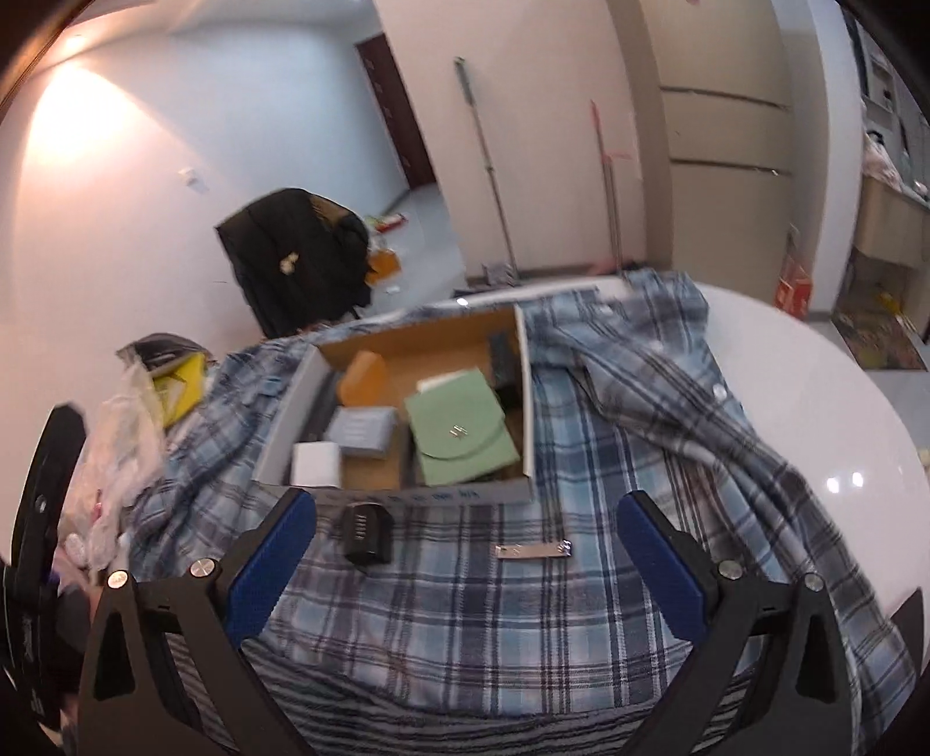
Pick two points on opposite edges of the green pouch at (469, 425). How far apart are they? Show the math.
Actual size: about 7.2 cm
Edges: (417, 446), (503, 412)
Apparent size = sqrt((503 - 417)^2 + (446 - 412)^2) = 92 px
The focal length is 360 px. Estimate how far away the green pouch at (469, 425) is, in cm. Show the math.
Depth = focal length * actual size / apparent size = 360 * 7.2 / 92 = 28.2 cm
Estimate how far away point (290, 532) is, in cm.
8.5
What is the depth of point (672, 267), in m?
1.118
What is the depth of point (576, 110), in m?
1.104
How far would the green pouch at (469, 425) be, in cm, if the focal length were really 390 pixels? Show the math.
Depth = focal length * actual size / apparent size = 390 * 7.2 / 92 = 30.5 cm
